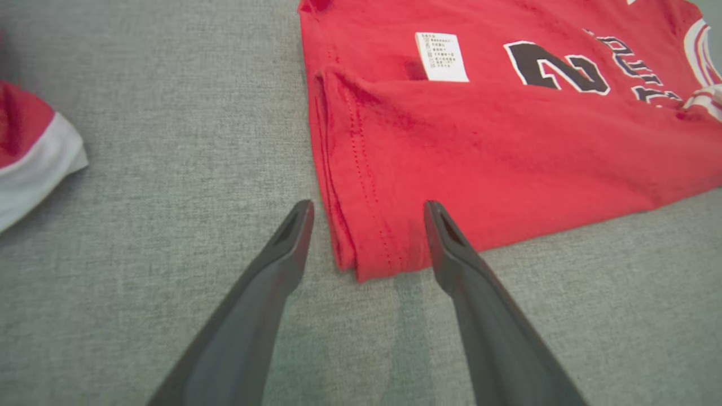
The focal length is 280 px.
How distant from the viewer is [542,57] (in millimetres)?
176

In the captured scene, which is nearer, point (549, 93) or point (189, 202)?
point (189, 202)

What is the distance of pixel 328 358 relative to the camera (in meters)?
0.10

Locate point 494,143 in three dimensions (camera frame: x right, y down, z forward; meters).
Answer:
(0.069, -0.026, 0.141)

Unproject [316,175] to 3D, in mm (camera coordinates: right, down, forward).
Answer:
(-20, -8, 123)

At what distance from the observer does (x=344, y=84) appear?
134mm

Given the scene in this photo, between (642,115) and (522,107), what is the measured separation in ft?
0.33

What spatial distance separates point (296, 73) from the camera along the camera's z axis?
142 mm

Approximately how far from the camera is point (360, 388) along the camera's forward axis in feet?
0.33

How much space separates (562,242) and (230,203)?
0.512 feet

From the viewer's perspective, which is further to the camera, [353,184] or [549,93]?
[549,93]

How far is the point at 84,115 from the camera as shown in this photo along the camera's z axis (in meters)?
0.11

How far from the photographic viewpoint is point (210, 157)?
4.60 inches

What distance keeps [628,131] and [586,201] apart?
57 millimetres

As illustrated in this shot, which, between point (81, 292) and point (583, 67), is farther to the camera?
point (583, 67)

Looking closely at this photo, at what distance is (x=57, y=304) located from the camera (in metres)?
0.09

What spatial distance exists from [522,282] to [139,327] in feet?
0.50

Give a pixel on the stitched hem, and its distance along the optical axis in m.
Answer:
[366,191], 0.119 m
